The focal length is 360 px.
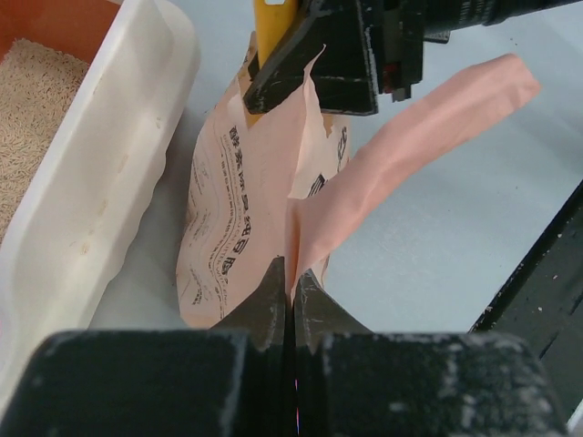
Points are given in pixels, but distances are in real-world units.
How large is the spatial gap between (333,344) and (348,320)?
2.15 inches

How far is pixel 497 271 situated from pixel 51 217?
437 millimetres

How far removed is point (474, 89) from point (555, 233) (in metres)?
0.42

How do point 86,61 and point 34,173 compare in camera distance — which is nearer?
point 34,173

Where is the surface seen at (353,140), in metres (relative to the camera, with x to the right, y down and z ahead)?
(0.070, -0.096, 0.423)

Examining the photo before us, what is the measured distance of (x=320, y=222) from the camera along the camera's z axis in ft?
0.33

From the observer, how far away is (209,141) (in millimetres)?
237

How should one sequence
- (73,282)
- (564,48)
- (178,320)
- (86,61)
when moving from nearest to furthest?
(73,282)
(178,320)
(86,61)
(564,48)

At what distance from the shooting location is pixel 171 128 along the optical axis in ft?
1.00

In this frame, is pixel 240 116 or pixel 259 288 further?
pixel 240 116

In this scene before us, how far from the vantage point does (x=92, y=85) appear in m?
0.24

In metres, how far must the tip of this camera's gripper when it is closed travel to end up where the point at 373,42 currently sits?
0.11

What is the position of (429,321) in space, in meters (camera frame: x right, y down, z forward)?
(0.149, 0.111, 0.392)

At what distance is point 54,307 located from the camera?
0.857 feet

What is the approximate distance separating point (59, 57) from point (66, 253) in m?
0.28

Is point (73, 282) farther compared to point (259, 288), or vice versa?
point (73, 282)

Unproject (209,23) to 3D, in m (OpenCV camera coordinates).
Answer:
(-0.107, -0.247, 0.440)

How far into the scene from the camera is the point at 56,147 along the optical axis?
0.761 feet

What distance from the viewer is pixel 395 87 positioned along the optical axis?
0.19m

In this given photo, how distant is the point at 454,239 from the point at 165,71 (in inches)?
13.73

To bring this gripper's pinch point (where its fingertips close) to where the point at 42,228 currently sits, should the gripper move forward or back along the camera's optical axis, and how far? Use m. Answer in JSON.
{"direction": "forward", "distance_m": 0.084}

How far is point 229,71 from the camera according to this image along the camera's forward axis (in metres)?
0.43

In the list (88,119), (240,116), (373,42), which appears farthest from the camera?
(88,119)

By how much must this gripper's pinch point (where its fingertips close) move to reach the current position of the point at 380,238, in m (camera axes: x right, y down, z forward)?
(0.099, 0.002, 0.256)

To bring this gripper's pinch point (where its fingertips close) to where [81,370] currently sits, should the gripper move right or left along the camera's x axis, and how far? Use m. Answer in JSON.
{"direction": "left", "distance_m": 0.018}

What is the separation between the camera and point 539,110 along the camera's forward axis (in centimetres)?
44.7

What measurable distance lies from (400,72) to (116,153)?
0.22 m
